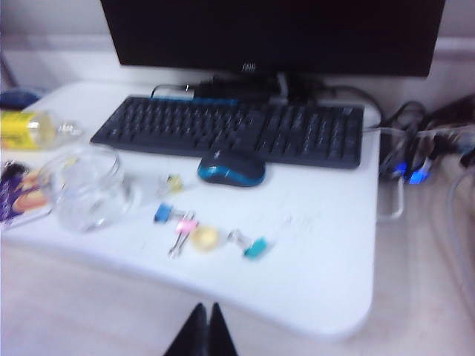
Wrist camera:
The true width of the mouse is 5 cm.
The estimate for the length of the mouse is 9 cm.
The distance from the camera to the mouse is 46 cm.
